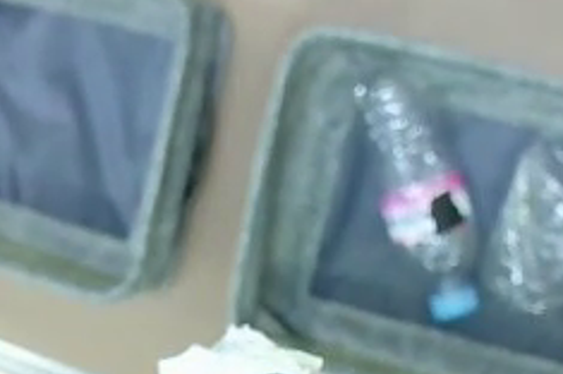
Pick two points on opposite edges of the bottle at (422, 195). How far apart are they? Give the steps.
Real span ≈ 16.8 cm
Edge pixels: (386, 76), (459, 317)
Span in the image = sqrt((459 - 386)^2 + (317 - 76)^2) = 252 px
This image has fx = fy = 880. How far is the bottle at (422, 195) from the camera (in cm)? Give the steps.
Distance = focal length * real span / span in the image = 880 * 16.8 / 252 = 58.7 cm
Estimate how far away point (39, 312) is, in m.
0.706
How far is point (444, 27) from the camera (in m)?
0.599
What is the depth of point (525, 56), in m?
0.588
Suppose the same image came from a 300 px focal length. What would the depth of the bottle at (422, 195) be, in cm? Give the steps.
Distance = focal length * real span / span in the image = 300 * 16.8 / 252 = 20.0 cm
